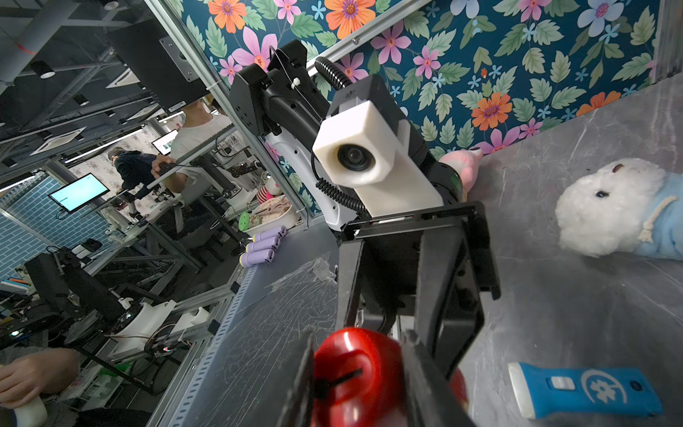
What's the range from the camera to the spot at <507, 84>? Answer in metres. 0.597 meters.
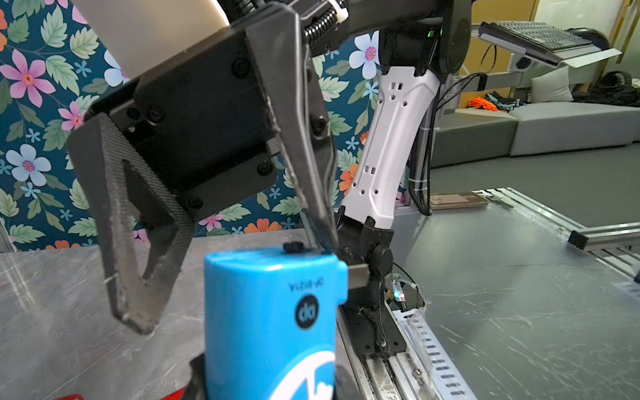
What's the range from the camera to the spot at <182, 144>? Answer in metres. 0.130 meters.
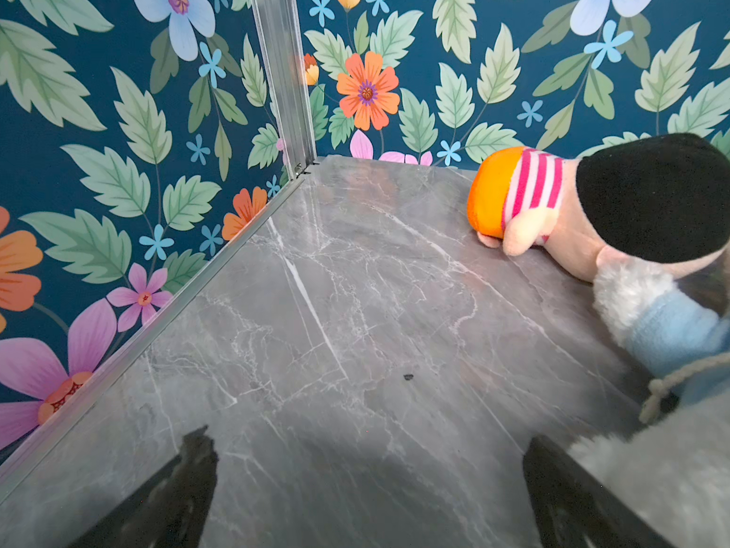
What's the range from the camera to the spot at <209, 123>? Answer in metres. 0.339 meters.
